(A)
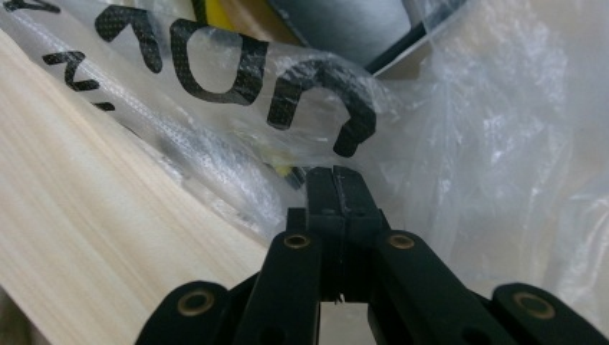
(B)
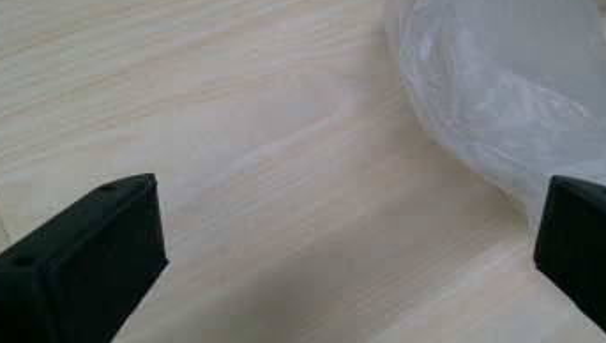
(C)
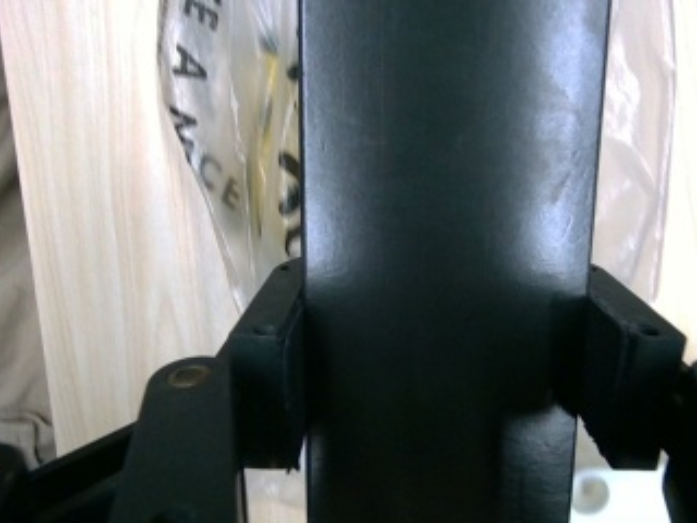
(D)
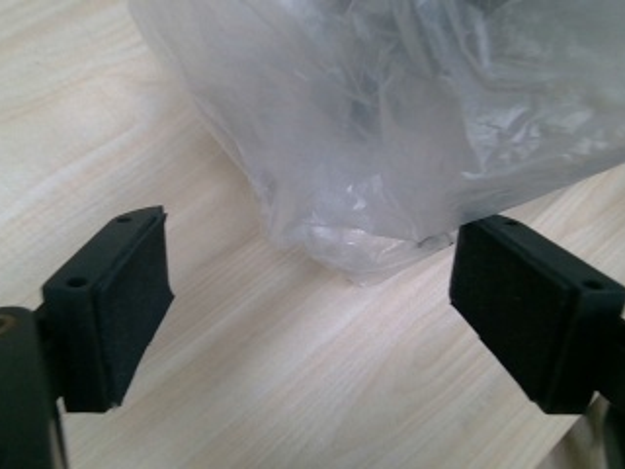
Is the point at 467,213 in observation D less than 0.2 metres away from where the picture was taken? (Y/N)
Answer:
Y
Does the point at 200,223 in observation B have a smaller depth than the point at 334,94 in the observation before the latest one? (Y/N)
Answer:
N
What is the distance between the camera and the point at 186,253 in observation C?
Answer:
0.249 metres
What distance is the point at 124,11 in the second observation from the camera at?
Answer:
0.181 metres
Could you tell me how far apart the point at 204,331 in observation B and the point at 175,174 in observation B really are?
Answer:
0.062 metres
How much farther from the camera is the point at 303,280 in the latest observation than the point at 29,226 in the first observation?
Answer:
0.049 metres
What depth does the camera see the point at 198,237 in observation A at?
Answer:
0.128 metres
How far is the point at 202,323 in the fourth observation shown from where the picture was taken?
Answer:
0.170 metres
